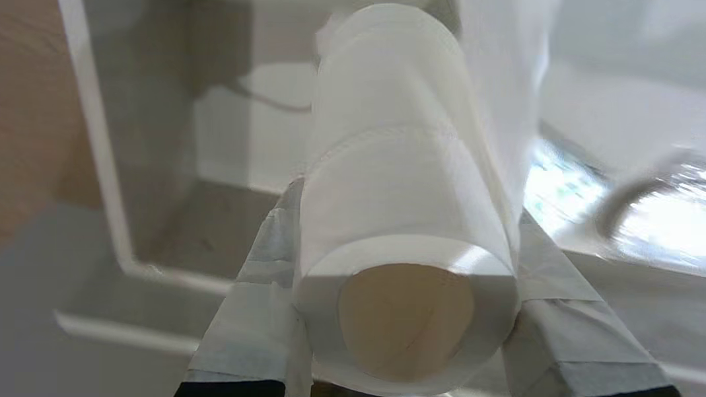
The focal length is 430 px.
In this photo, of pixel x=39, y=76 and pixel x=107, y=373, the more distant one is pixel x=39, y=76.
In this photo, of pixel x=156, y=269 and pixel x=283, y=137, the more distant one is pixel x=283, y=137.
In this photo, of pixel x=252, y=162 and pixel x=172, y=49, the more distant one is pixel x=252, y=162.
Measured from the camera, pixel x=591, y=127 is four hundred fifty-four millimetres away.
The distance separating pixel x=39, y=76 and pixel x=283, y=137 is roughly seven hundred fifty-five millimetres.
